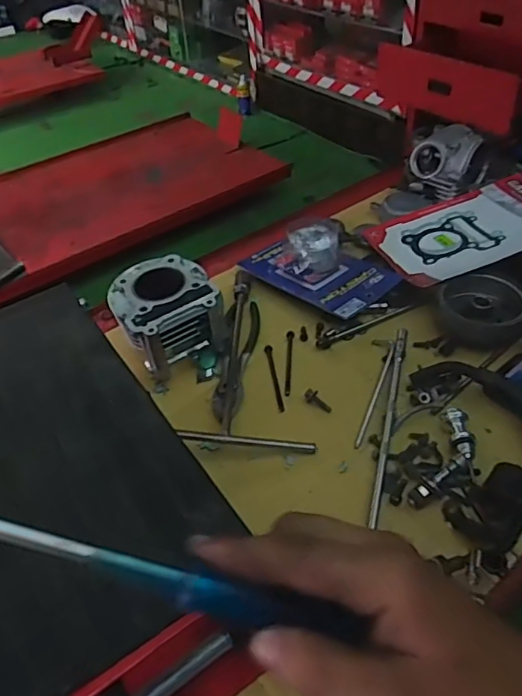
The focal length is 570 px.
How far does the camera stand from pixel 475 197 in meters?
0.865

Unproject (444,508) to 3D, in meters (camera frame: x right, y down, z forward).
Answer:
(0.170, 0.148, 0.532)

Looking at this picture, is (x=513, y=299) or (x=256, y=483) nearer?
(x=256, y=483)

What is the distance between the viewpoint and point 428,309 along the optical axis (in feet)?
2.323

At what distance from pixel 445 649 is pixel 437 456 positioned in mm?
361

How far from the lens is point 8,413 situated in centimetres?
46.1

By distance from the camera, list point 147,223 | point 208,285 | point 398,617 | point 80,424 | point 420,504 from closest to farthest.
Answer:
point 398,617
point 80,424
point 420,504
point 208,285
point 147,223

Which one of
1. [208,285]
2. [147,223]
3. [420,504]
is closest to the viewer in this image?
[420,504]

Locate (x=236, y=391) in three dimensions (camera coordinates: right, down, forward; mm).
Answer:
(-27, 48, 648)

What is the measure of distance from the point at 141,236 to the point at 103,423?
1.657 metres

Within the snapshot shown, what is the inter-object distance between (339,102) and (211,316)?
219.8 centimetres

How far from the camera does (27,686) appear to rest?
31.7cm

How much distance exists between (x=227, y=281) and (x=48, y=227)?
1.364 meters

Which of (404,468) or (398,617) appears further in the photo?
(404,468)

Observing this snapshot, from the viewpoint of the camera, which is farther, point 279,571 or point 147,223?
point 147,223

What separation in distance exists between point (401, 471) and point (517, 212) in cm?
46.5

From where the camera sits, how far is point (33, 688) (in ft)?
1.040

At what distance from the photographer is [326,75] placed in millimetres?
2550

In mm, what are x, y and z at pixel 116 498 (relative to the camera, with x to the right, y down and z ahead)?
(-97, 101, 392)

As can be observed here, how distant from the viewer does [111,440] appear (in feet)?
1.419

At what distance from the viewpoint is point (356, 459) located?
58.7 cm

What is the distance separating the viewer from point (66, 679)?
0.318m

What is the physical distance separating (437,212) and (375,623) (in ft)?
2.399
